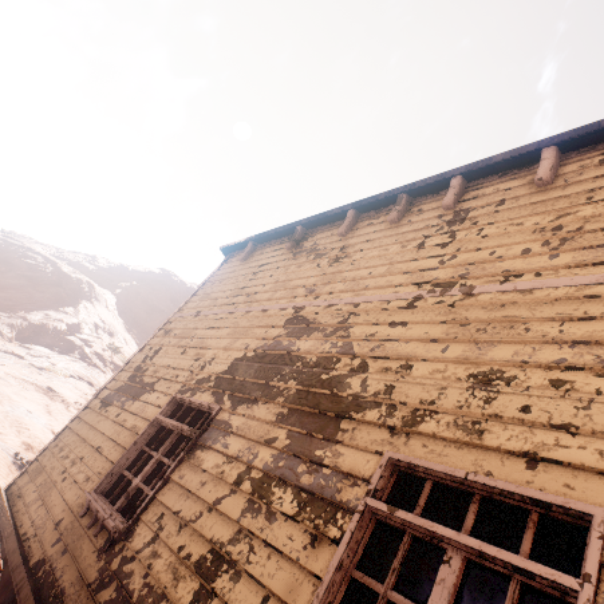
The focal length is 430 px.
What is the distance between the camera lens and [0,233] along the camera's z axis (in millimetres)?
35834

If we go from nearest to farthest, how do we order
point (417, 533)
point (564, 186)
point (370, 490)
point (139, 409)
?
point (417, 533) → point (370, 490) → point (564, 186) → point (139, 409)

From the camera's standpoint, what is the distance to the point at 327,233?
24.3ft

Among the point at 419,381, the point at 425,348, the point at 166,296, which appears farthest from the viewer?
the point at 166,296

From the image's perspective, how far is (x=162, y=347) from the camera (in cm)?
847

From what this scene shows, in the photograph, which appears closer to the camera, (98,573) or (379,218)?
(98,573)

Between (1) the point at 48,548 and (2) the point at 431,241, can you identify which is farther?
(1) the point at 48,548

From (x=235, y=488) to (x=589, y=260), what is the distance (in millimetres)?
3543

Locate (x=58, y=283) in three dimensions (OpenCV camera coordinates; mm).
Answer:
(-17504, -1523, 32844)

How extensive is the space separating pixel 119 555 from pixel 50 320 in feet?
89.1

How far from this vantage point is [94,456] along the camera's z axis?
260 inches

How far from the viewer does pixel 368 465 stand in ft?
10.4

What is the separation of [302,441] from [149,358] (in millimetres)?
5368

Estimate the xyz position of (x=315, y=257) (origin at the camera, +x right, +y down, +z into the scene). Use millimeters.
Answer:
(246, -735, 6900)

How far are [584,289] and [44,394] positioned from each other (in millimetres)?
20229

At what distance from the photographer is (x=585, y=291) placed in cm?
297

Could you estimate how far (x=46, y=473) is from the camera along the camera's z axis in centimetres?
733

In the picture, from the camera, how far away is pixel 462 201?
16.9ft

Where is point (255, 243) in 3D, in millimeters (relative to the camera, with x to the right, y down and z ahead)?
(-994, -1338, 9556)

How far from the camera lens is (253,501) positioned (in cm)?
372

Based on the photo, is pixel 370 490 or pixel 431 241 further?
pixel 431 241

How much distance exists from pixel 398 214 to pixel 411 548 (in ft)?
29.5

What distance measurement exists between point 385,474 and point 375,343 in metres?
1.43
